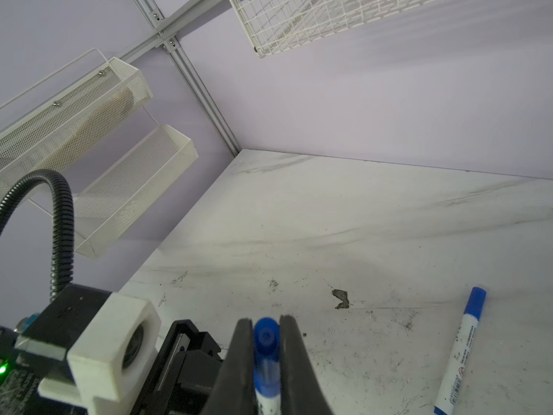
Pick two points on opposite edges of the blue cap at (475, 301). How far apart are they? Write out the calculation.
Real span ≈ 3.2 cm
Endpoints: (472, 315), (480, 288)
Apparent span = √((480 - 472)² + (315 - 288)²) = 28 px
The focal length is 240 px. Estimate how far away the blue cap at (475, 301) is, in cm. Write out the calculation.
Depth = focal length · real span / apparent span = 240 · 3.2 / 28 = 27.4 cm
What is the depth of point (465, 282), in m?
0.304
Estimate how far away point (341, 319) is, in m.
0.344
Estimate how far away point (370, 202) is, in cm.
44.8
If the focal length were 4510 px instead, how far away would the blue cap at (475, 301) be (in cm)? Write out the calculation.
Depth = focal length · real span / apparent span = 4510 · 3.2 / 28 = 515.4 cm
